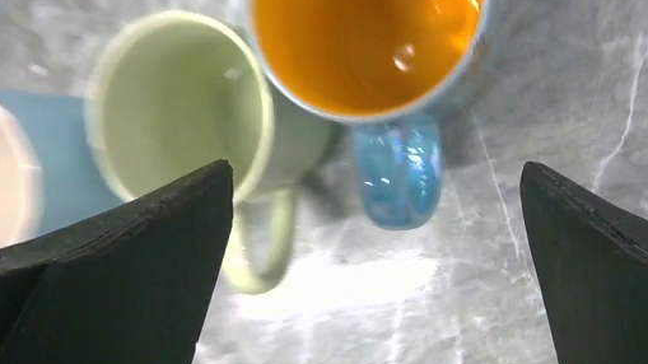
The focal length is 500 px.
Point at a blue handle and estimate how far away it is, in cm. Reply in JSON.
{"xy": [400, 163], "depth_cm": 17.5}
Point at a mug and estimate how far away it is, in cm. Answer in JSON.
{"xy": [182, 99], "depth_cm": 26.4}
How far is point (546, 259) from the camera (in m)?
0.126
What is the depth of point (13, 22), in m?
0.338
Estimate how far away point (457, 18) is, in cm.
26.4
